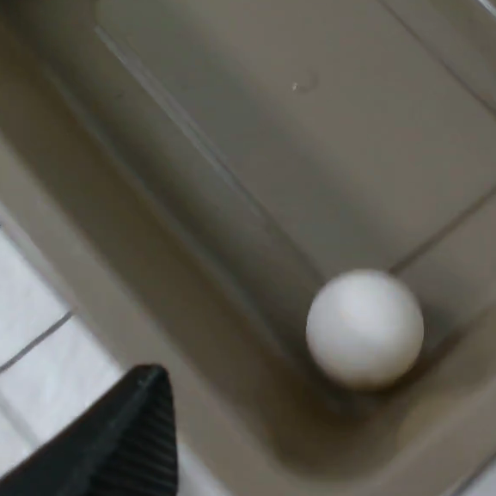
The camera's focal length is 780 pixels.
What depth does the camera see the ball @ (365, 326) at? 9.7 in.
0.7 in: is the ball @ (365, 326) wider than that? Yes.
